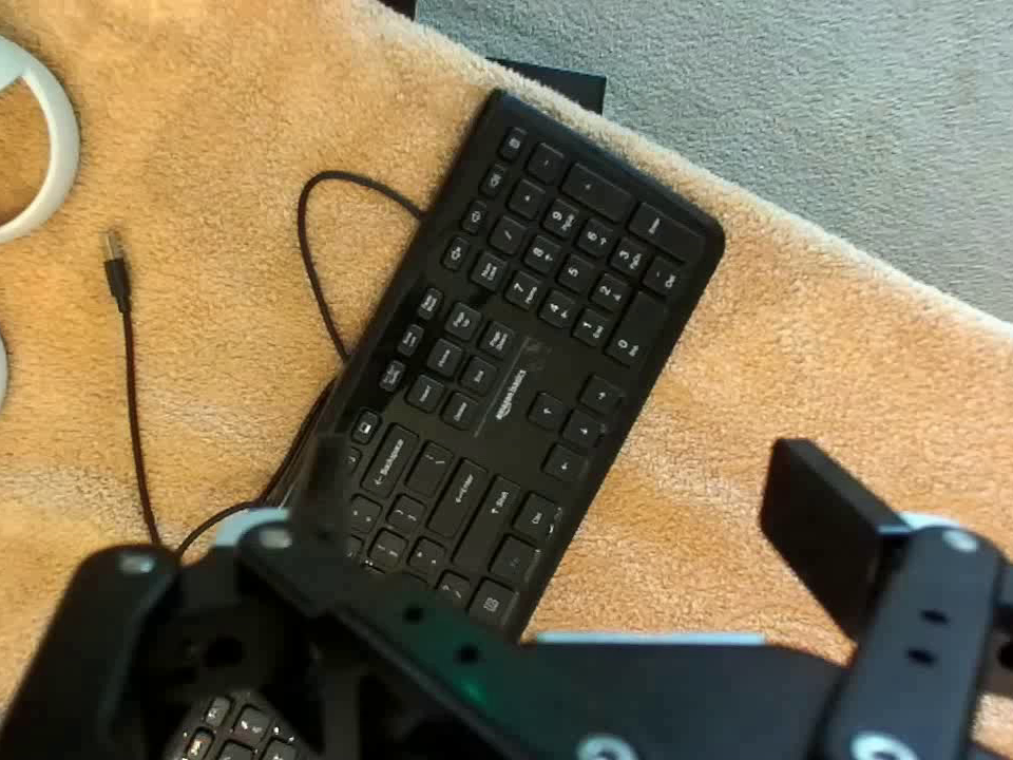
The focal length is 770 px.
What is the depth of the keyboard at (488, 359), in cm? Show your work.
True span ≈ 13.7 cm
Edge pixels: (380, 302), (627, 433)
Apparent span = √((627 - 380)² + (433 - 302)²) = 280 px
Depth = focal length × true span / apparent span = 770 × 13.7 / 280 = 37.7 cm
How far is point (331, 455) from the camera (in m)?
0.147
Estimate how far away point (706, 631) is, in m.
0.408
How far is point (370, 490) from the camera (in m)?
0.369
